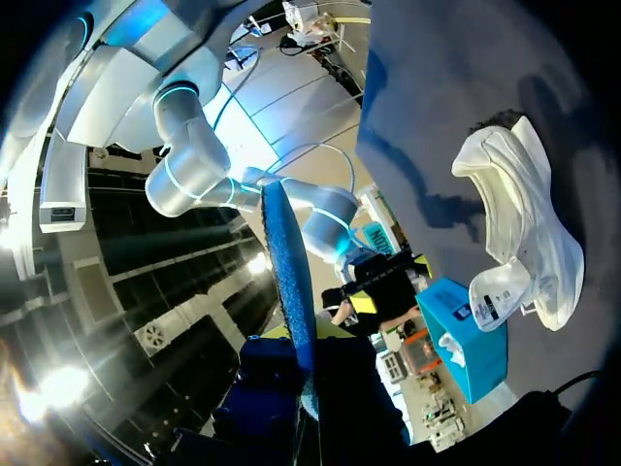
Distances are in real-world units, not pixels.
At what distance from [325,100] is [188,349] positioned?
5.09 m

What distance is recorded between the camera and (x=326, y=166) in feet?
6.78

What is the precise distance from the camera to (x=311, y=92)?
6.491 feet

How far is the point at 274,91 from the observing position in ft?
6.52

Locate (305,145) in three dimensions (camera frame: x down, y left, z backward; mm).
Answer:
(-994, 40, -2046)

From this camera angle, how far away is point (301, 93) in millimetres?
1985

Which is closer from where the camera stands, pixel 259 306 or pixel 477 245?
pixel 477 245

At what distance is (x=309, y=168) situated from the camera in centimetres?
207.9

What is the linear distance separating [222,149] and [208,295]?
5.09m

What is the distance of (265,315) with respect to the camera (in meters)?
6.30

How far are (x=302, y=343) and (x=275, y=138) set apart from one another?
7.655 feet

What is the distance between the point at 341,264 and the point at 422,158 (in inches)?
12.55

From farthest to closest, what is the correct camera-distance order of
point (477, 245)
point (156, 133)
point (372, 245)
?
point (372, 245), point (156, 133), point (477, 245)

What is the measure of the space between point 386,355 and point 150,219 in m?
5.77

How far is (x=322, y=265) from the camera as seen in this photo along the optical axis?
2383 millimetres

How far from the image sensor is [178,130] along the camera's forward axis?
0.31m

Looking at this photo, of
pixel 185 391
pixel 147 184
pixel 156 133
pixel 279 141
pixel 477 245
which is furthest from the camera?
pixel 185 391

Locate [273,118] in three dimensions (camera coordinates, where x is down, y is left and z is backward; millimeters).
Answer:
(-1359, 409, -2042)

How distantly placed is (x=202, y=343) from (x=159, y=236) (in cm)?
259.0

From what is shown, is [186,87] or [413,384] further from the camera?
[413,384]

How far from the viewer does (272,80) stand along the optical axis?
1957 millimetres

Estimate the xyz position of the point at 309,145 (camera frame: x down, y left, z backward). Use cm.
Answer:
(-98.8, -0.1, -203.5)

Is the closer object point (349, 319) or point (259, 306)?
point (349, 319)
